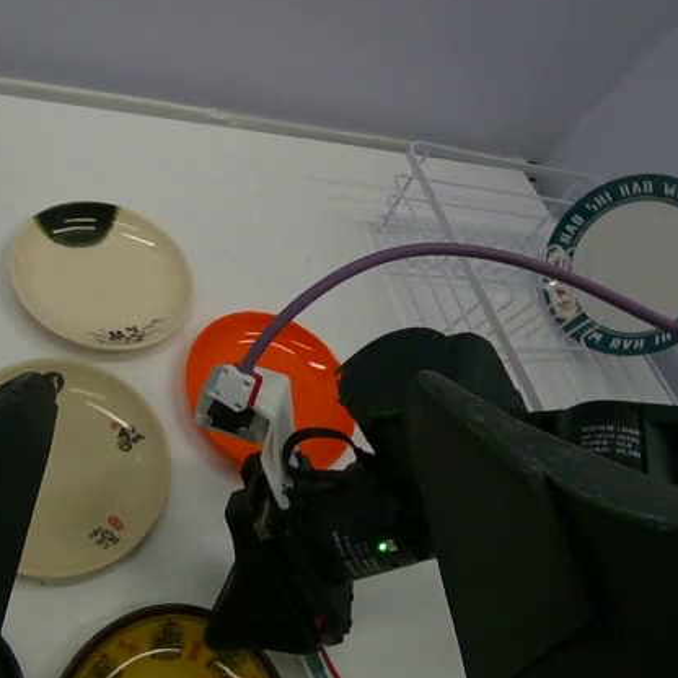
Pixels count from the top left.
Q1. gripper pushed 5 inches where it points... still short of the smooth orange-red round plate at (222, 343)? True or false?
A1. true

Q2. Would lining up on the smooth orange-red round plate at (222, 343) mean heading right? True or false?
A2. false

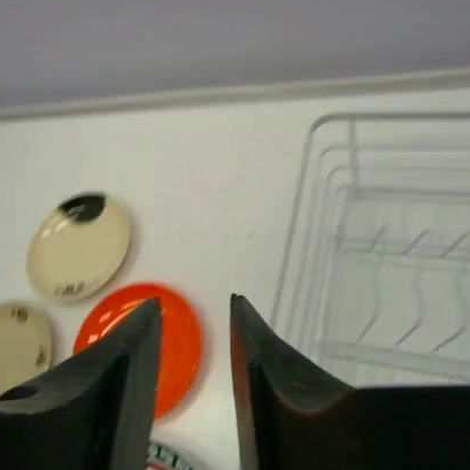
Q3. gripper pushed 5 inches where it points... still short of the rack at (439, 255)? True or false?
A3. true

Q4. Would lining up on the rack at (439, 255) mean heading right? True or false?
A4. true

